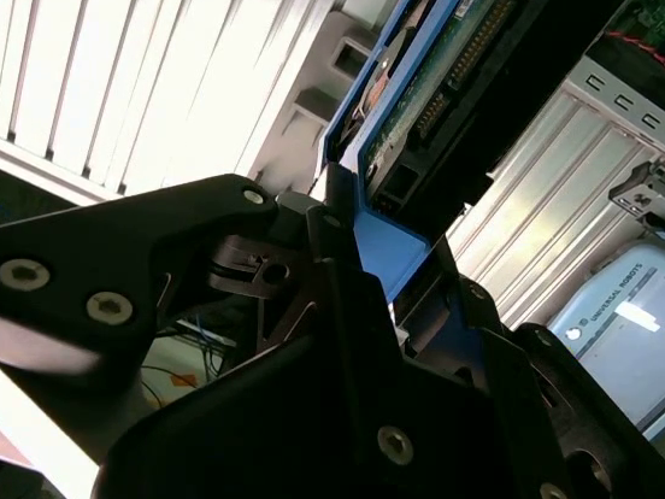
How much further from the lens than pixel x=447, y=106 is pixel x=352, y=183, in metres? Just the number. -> 0.029
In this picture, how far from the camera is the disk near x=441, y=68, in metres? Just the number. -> 0.122
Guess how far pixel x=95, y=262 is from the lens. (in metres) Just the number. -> 0.075
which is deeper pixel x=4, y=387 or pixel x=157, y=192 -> pixel x=157, y=192
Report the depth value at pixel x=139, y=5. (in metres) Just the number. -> 0.422
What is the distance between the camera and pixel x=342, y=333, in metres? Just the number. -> 0.081
